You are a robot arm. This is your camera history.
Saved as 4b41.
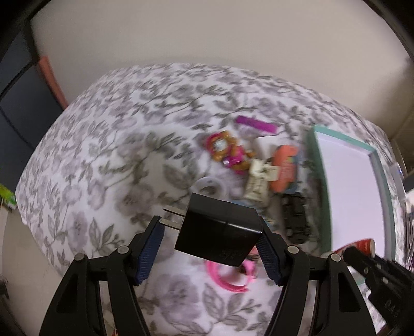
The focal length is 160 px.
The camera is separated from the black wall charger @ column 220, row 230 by 93mm.
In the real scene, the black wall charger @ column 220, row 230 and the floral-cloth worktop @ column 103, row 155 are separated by 288mm, point to point.
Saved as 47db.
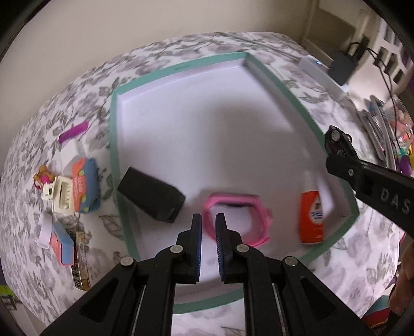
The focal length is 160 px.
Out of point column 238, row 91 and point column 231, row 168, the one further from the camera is point column 238, row 91.
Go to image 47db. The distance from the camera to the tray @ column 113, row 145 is 157mm.
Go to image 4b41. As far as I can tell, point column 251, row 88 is 353mm from the camera.
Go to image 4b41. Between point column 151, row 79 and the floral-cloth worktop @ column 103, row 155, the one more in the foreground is the floral-cloth worktop @ column 103, row 155.
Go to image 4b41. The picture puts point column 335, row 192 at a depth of 211mm.
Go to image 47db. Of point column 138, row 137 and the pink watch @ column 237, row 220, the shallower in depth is the pink watch @ column 237, row 220.
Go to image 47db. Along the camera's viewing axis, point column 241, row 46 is 256mm out.
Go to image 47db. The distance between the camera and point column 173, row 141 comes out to 180mm.
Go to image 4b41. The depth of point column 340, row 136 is 245mm.
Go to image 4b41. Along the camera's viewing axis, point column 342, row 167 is 233mm out.
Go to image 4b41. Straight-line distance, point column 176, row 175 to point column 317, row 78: 508mm.
